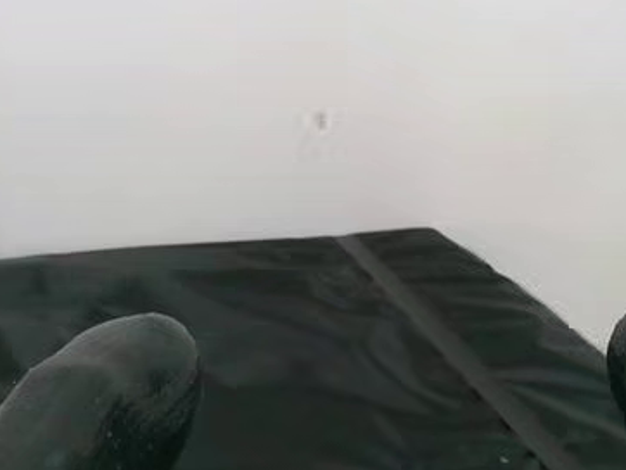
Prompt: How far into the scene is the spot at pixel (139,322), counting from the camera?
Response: Roughly 9.2 cm.

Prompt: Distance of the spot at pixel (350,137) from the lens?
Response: I'd estimate 57.9 cm.

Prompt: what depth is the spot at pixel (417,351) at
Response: Maybe 44.3 cm.

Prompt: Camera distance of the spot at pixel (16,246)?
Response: Around 54.4 cm.

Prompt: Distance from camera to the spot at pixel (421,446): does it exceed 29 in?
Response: No.

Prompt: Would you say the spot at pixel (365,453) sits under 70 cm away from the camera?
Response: Yes.

